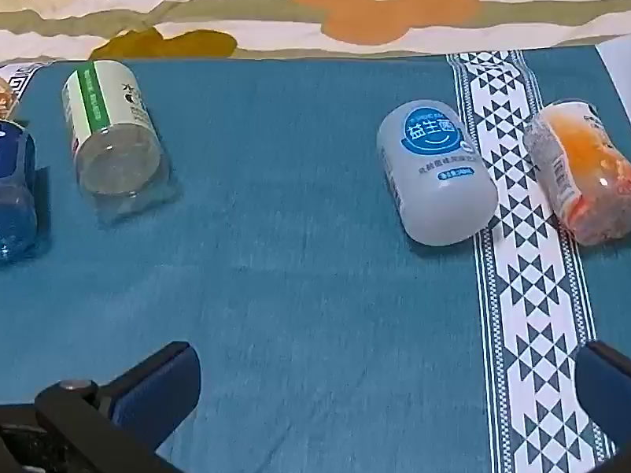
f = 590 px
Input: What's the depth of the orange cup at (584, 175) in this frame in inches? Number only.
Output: 13.6
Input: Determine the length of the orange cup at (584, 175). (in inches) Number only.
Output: 3.9
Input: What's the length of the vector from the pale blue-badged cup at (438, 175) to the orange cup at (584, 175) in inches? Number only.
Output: 3.6
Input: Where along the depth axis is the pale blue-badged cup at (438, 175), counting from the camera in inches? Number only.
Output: 13.1
